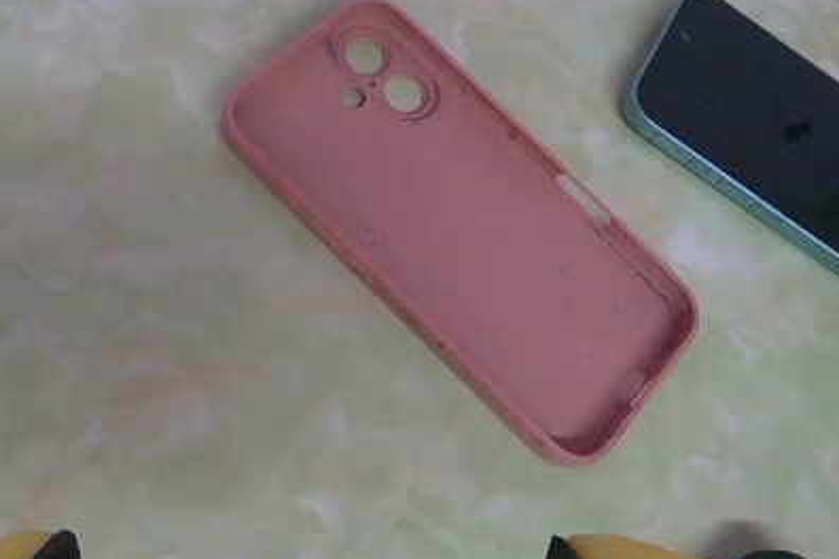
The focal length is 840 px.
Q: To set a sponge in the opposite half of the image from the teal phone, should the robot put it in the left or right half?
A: left
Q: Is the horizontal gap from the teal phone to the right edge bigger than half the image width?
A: no
